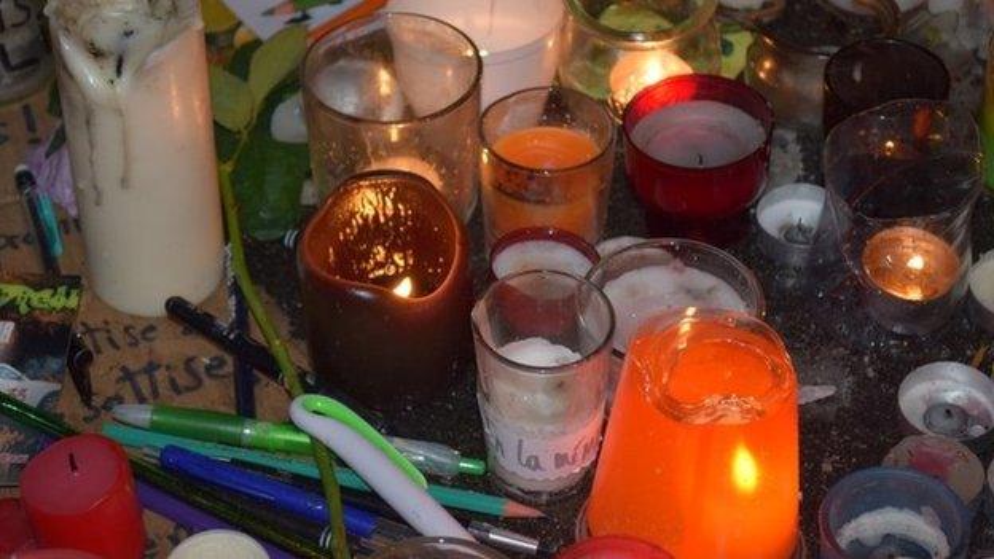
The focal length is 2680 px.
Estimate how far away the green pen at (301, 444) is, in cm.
104.3
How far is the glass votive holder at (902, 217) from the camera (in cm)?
108.7
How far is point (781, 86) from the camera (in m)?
1.176
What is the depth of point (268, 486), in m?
1.028
